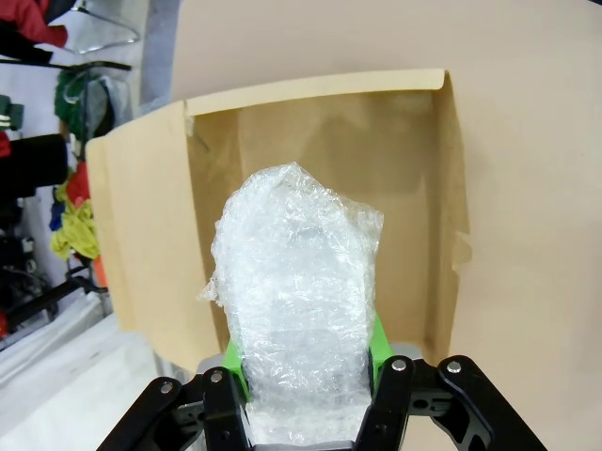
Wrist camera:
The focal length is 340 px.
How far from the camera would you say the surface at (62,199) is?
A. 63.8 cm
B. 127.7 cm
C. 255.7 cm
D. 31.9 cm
B. 127.7 cm
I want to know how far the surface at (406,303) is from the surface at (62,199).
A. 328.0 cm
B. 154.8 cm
B. 154.8 cm
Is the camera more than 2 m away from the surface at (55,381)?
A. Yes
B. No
B. No
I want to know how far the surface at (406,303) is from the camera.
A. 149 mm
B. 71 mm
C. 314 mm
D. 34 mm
C. 314 mm
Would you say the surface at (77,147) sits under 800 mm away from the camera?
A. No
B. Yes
A. No
